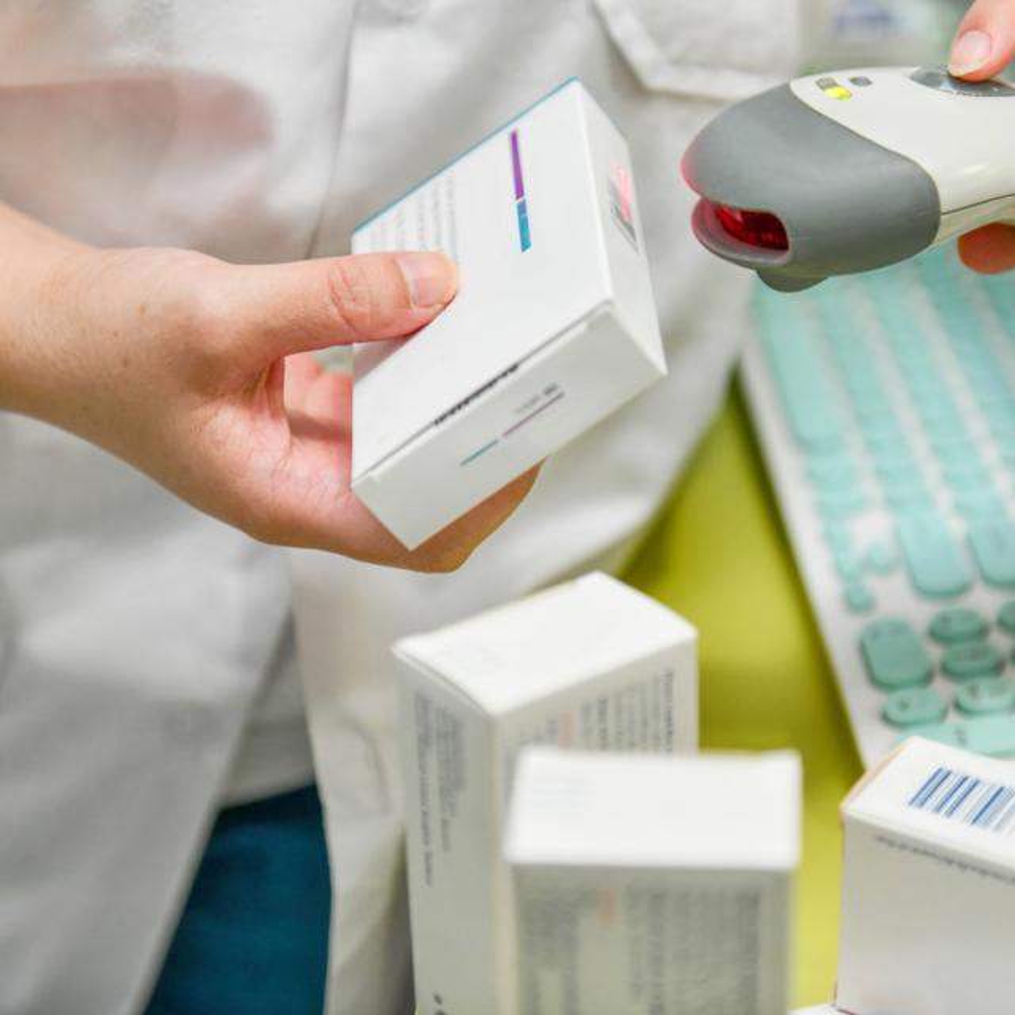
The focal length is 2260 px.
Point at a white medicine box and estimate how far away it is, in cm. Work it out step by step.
Position in the image: (508, 316)
Endpoints: (403, 541), (600, 110)
Span in pixels = √((600 − 403)² + (541 − 110)²) = 474 px
Real span ≈ 10.5 cm
Distance from the camera = focal length × real span ÷ span in pixels = 2260 × 10.5 ÷ 474 = 50.1 cm
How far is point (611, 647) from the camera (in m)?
0.478
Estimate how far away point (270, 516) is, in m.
0.546
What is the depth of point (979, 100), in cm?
54.5
